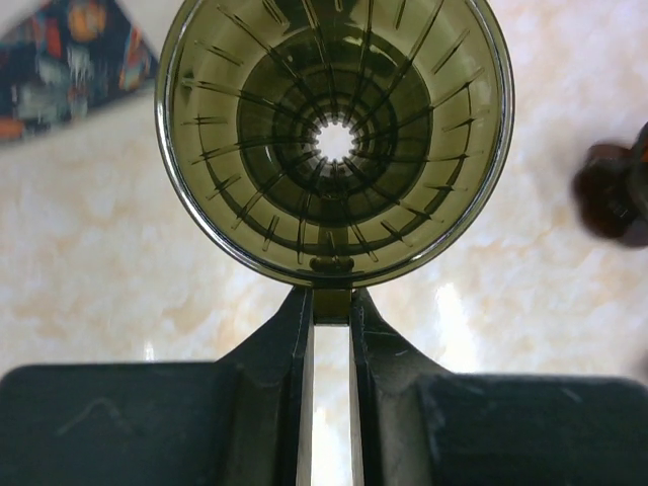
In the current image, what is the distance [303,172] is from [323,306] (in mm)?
69

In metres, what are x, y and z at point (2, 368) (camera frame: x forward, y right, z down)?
(0.322, -0.268, 0.102)

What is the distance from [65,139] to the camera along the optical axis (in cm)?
35.5

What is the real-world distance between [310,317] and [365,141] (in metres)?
0.092

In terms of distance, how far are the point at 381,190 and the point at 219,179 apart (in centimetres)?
6.4

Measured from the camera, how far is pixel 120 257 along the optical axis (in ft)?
1.121

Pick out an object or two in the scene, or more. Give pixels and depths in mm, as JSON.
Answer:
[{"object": "olive-green dripper", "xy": [334, 137], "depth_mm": 177}]

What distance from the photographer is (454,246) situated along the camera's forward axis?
35.9 cm

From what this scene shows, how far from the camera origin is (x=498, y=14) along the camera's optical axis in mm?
402

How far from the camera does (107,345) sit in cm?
32.9

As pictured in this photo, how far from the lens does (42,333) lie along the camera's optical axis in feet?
1.075

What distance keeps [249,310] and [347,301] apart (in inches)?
8.99

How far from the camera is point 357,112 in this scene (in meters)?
0.169

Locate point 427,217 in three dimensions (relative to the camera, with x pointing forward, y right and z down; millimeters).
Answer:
(131, 33, -9)

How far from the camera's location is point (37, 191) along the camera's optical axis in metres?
0.347

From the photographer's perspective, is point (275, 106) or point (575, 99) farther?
point (575, 99)

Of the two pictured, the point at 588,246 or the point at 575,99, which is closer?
the point at 588,246

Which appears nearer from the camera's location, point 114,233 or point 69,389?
point 69,389
